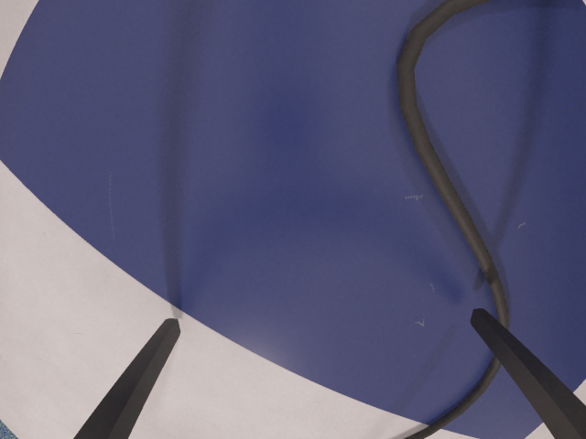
which one closer to camera, the spot at [53, 37] or the spot at [517, 237]?
Options: the spot at [53, 37] | the spot at [517, 237]
-> the spot at [53, 37]
Calculate the distance from the spot at [53, 37] to the spot at [569, 111].
Options: 4 centimeters | 9 centimeters | 19 centimeters
-> 19 centimeters
From the camera, how far is the spot at [549, 60]?
Options: 13 centimeters | 7 centimeters
-> 7 centimeters
How far are the spot at [517, 237] and the spot at [463, 235] from each other in centimeters?
-> 3 centimeters
Please tell me the depth of the spot at [569, 111] as seen from the camera.
Options: 4 centimeters | 8 centimeters
-> 8 centimeters
Has the spot at [427, 226] got more than 4 centimeters of space between it and the camera?
Options: Yes | No
-> Yes
How far is the spot at [463, 235] from me, looking through this camera?
Options: 6 centimeters | 3 centimeters | 4 centimeters | 9 centimeters
-> 9 centimeters
How far away does the spot at [181, 214] sit from the point where this was shot?
Options: 6 centimeters | 9 centimeters
-> 9 centimeters
